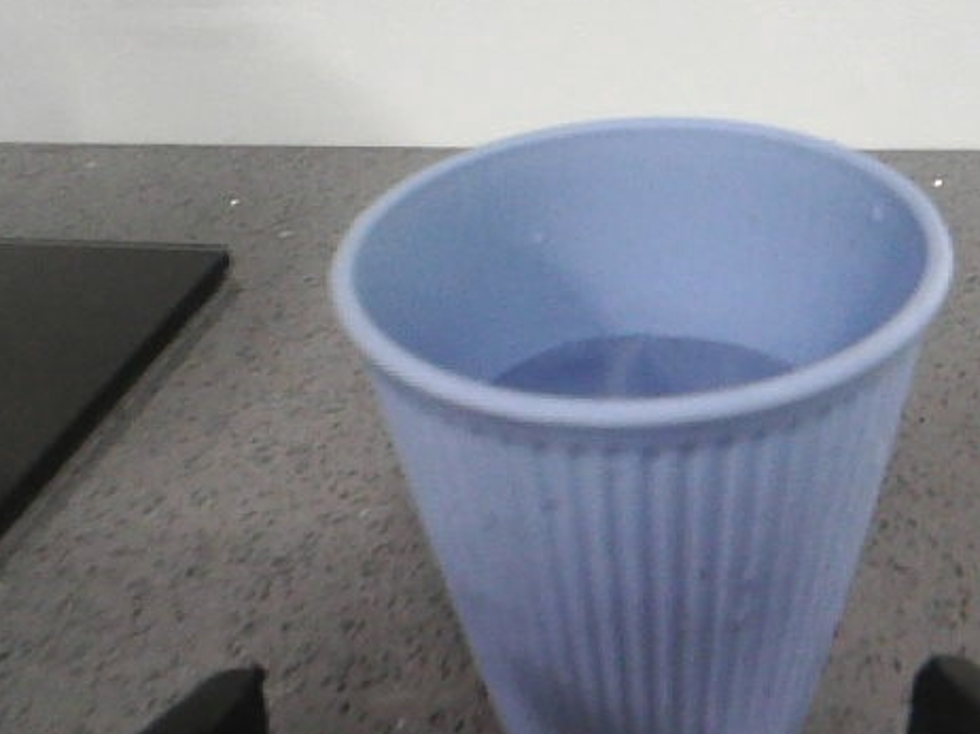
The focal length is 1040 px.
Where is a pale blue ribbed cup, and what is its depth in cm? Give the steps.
Position in the image: (698, 298)
Opposite edges: (497, 712), (691, 121)
Apparent size = √((691 - 497)² + (712 - 121)²) = 622 px
True size ≈ 10.4 cm
Distance from the camera = focal length · true size / apparent size = 1040 · 10.4 / 622 = 17.4 cm
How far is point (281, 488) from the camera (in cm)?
27.5
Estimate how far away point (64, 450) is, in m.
0.29
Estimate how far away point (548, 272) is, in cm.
18.0
